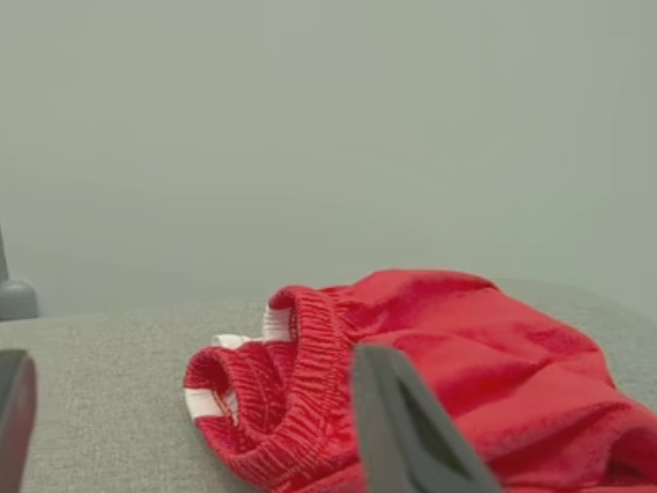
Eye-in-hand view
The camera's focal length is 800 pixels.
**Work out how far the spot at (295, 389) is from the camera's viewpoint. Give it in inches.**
12 in

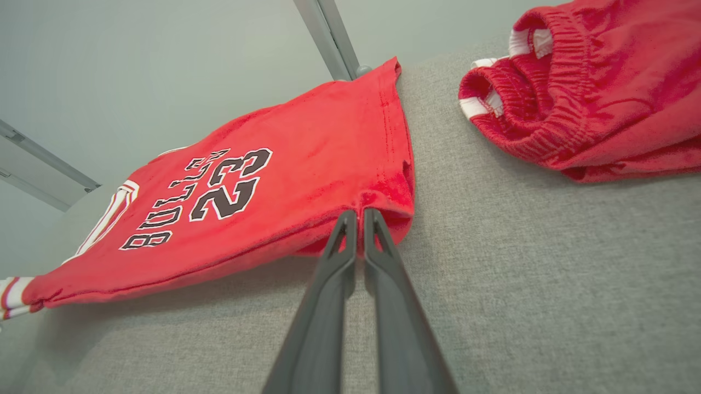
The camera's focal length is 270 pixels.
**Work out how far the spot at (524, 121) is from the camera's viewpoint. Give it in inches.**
6 in

